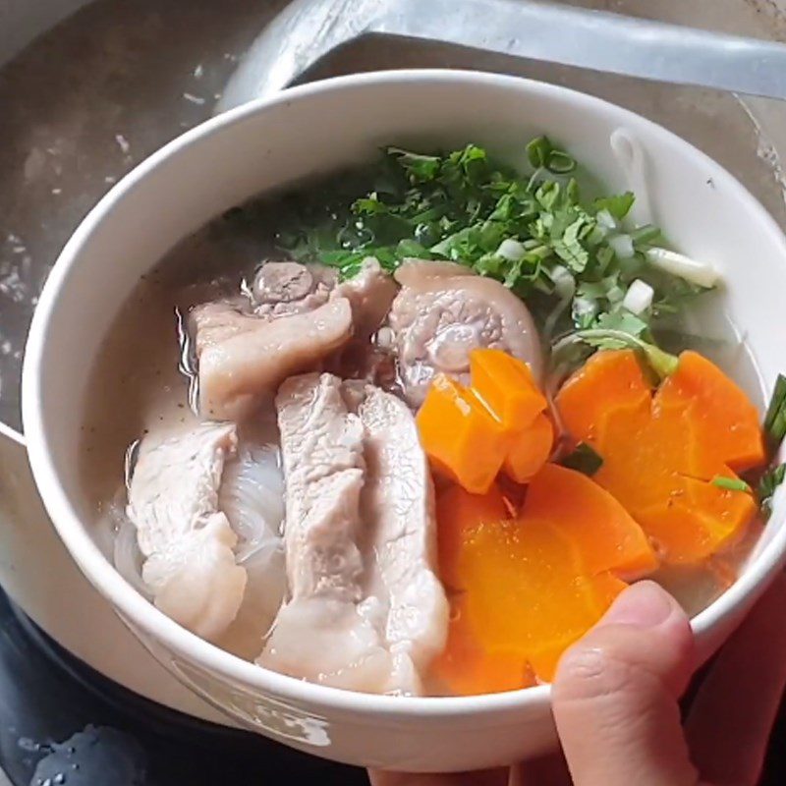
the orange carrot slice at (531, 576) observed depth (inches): 13
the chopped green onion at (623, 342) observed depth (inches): 14
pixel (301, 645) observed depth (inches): 13
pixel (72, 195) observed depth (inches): 17
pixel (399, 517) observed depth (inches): 13
